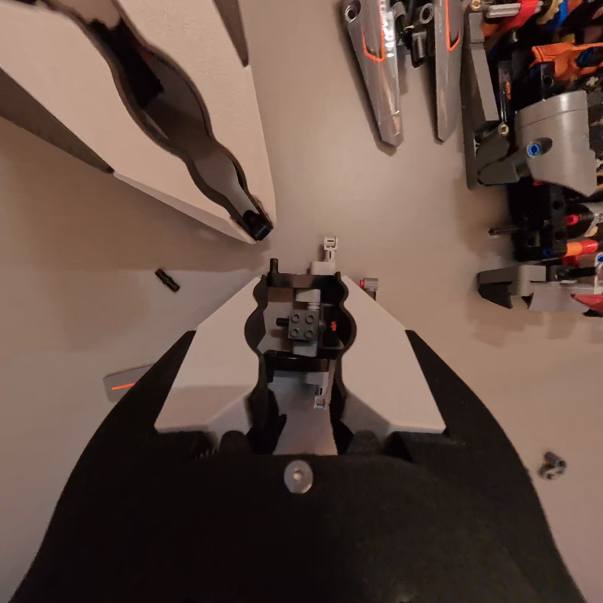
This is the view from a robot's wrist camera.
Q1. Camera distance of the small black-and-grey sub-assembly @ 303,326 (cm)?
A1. 13.7 centimeters.

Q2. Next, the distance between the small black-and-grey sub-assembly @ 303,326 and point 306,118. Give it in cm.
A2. 12.8 centimeters.

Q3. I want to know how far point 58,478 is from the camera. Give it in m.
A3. 0.159 meters.

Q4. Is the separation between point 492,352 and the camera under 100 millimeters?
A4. No.

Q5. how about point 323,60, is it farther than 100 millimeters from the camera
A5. Yes.

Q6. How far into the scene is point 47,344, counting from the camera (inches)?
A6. 6.1 inches.

